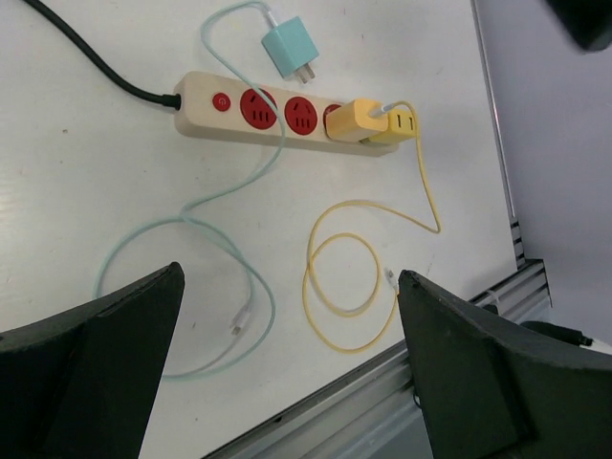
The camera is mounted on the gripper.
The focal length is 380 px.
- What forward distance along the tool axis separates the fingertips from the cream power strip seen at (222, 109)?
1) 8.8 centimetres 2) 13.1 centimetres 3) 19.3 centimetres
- 3)
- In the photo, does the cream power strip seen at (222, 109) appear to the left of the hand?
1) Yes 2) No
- 1)
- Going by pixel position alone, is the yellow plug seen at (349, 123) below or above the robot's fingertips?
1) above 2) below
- 1)
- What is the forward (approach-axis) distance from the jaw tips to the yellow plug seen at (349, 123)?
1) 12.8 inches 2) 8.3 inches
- 2)
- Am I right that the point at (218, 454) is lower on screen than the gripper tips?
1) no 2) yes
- 2)
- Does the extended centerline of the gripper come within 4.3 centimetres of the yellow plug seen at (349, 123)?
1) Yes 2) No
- 2)
